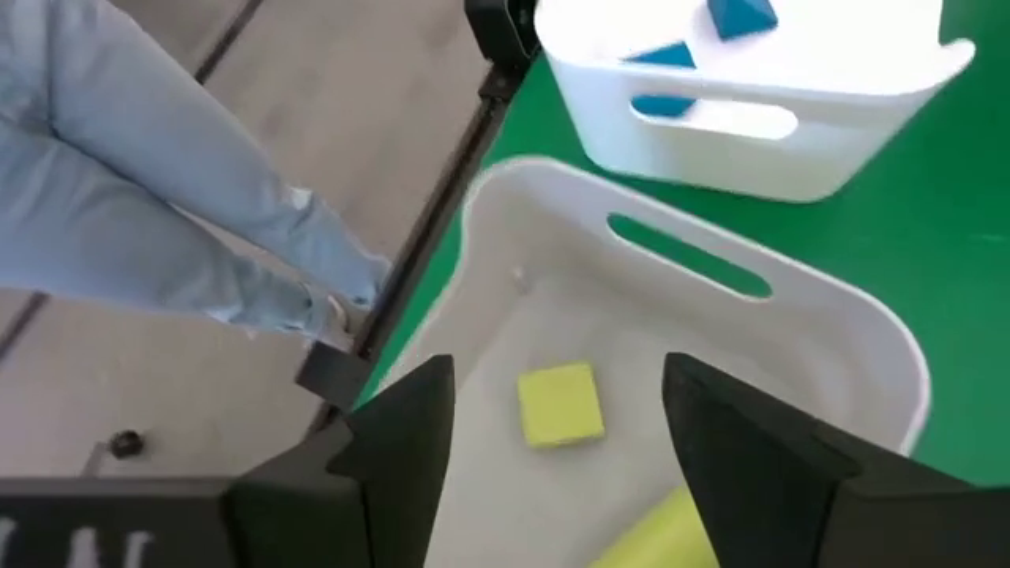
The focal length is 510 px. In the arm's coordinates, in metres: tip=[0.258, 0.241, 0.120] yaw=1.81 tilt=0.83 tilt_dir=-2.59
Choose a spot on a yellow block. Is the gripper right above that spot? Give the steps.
Yellow block: pixel (559, 403)
Spot straight below the gripper: (623, 439)
Gap right in the picture ~ -0.022 m
Gap up in the picture ~ 0.014 m
Picture right, in the arm's axes = (cos(yaw), sin(yaw)) = (cos(1.81), sin(1.81)) = (-0.237, 0.972)
Picture up, in the arm's axes = (-sin(yaw), cos(yaw)) = (-0.972, -0.237)
Move = gap right * picture right + gap up * picture up = -0.022 * (-0.237, 0.972) + 0.014 * (-0.972, -0.237) = (-0.008, -0.025) m
New position = tip + move = (0.258, 0.241) + (-0.008, -0.025) = (0.250, 0.216) m
Length of the move = sqrt((-0.008)**2 + (-0.025)**2) = 0.026 m
Lined up (within 0.02 m)? 0.026 >= 0.02, so no
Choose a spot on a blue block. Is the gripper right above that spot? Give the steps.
Blue block: pixel (737, 26)
Spot straight below the gripper: (623, 439)
Gap right in the picture ~ 0.077 m
Gap up in the picture ~ 0.196 m
Picture right, in the arm's axes = (cos(yaw), sin(yaw)) = (cos(1.81), sin(1.81)) = (-0.237, 0.972)
Picture up, in the arm's axes = (-sin(yaw), cos(yaw)) = (-0.972, -0.237)
Move = gap right * picture right + gap up * picture up = 0.077 * (-0.237, 0.972) + 0.196 * (-0.972, -0.237) = (-0.209, 0.028) m
New position = tip + move = (0.258, 0.241) + (-0.209, 0.028) = (0.049, 0.269) m
Length of the move = sqrt((-0.209)**2 + 0.028**2) = 0.211 m
Lined up (within 0.02 m)? 0.211 >= 0.02, so no
